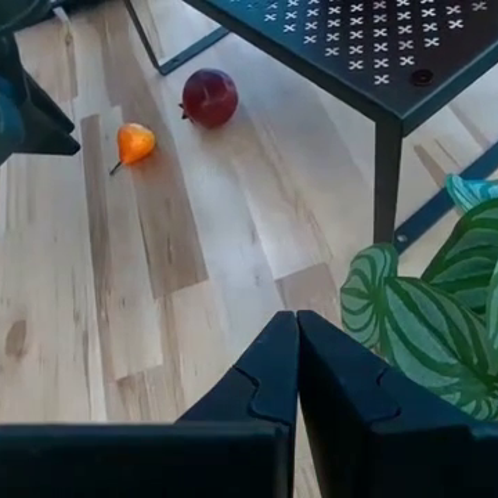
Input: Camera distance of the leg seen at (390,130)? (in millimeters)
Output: 197
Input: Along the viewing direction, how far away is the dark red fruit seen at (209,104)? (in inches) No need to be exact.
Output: 15
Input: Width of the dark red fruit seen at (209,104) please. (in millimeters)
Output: 46
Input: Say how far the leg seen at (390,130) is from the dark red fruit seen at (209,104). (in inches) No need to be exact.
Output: 9
